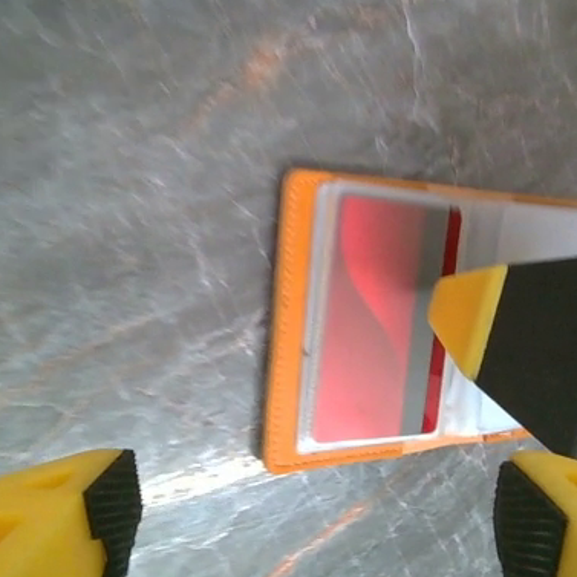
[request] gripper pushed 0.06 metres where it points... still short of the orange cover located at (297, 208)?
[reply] Yes
